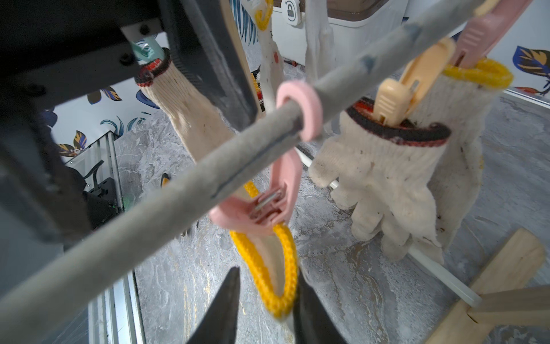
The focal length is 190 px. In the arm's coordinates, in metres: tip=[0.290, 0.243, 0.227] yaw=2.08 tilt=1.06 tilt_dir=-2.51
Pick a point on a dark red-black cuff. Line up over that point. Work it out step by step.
Dark red-black cuff: pixel (399, 134)
Where the gripper would land: (267, 278)
Error right in the picture ~ 0.082 m
Error up in the picture ~ 0.070 m
Picture right, in the arm's axes = (cos(yaw), sin(yaw)) = (cos(2.08), sin(2.08)) = (-0.487, 0.873)
Picture up, in the arm's axes = (-sin(yaw), cos(yaw)) = (-0.873, -0.487)
Move = error right * picture right + error up * picture up = 0.082 * (-0.487, 0.873) + 0.070 * (-0.873, -0.487) = (-0.101, 0.037) m
Target = tip + move = (0.290, 0.243) + (-0.101, 0.037) = (0.189, 0.280) m
Distance to move = sqrt((-0.101)**2 + 0.037**2) = 0.108 m
Lined up before the move (within 0.02 m)? 0.108 >= 0.02, so no
